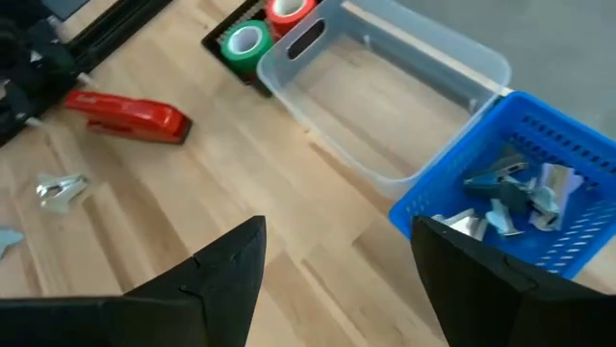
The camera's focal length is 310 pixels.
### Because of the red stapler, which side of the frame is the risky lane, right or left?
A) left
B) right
A

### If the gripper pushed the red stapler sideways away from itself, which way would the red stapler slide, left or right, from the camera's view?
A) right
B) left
B

